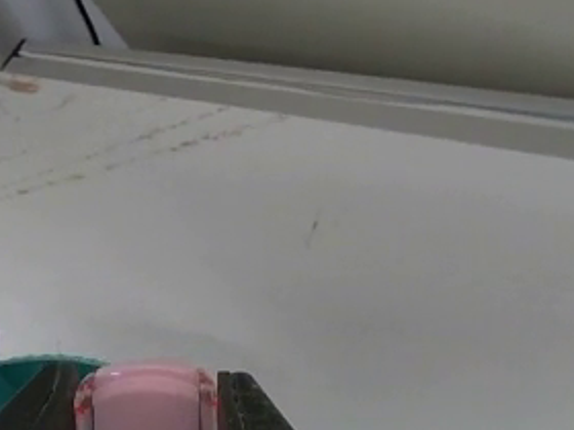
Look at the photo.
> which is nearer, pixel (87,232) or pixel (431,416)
pixel (431,416)
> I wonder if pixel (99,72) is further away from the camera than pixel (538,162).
Yes
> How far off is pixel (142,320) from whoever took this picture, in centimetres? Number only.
36.8
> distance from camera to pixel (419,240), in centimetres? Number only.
36.0
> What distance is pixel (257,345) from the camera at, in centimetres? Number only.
34.5
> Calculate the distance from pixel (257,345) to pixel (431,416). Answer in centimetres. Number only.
8.0
